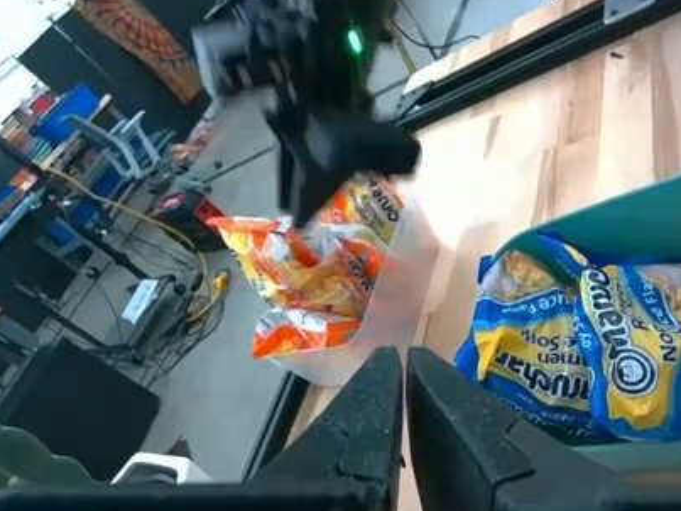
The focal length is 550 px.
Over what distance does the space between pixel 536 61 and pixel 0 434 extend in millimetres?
618

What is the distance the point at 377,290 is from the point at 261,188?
336.3cm

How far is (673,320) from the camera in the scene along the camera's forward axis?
0.28 meters

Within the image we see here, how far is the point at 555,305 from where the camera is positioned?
0.992 ft

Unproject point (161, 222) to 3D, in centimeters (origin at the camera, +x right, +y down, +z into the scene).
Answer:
(-113.2, -20.6, 349.7)

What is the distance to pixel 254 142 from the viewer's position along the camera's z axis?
14.656 feet

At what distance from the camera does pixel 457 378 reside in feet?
0.29

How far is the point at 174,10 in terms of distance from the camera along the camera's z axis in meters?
5.15

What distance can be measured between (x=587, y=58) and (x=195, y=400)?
2.27 metres

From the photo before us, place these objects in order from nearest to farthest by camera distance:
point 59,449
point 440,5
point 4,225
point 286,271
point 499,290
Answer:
point 499,290, point 286,271, point 59,449, point 4,225, point 440,5

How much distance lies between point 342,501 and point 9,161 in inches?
149.52

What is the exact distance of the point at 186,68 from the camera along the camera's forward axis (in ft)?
17.75

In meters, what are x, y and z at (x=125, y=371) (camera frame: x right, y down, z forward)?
(-1.224, 0.663, 3.124)

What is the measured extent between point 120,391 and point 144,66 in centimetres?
373.3

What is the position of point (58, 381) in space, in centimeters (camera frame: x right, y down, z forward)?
(-118.6, 53.1, 230.0)

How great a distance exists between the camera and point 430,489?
8.1cm

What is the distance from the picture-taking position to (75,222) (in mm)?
3301

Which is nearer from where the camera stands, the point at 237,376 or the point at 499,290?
the point at 499,290

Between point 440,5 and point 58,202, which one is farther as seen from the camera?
point 440,5

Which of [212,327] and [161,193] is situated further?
[161,193]

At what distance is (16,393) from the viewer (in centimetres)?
224.0

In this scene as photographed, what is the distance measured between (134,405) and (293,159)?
8.080 ft

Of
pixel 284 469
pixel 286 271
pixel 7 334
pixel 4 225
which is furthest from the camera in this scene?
pixel 4 225
